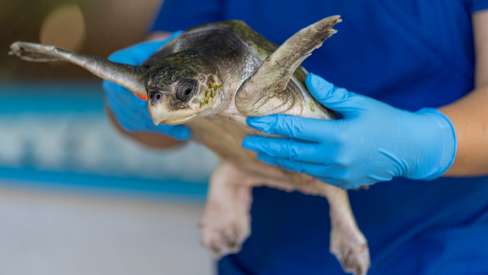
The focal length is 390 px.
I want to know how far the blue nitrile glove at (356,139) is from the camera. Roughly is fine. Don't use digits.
thirty-six centimetres
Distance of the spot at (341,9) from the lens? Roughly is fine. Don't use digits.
forty-seven centimetres
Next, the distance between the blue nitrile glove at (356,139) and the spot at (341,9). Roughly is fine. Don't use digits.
nineteen centimetres
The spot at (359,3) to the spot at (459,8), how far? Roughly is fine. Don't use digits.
eleven centimetres
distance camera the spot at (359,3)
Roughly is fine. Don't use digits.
forty-six centimetres
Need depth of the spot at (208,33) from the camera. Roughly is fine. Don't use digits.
thirty-nine centimetres
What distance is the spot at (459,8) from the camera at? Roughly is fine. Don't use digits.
forty-three centimetres
